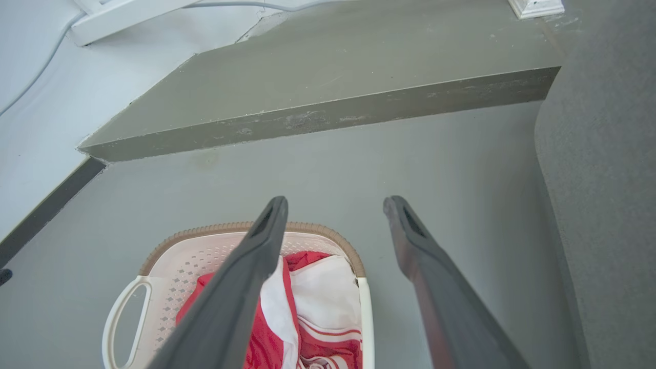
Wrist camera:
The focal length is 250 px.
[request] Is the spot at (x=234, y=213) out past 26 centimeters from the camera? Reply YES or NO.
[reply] YES
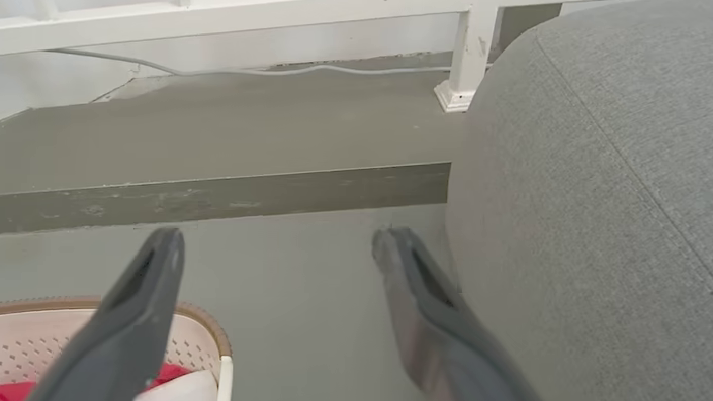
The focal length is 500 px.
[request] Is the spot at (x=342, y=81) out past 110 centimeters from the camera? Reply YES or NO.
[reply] NO
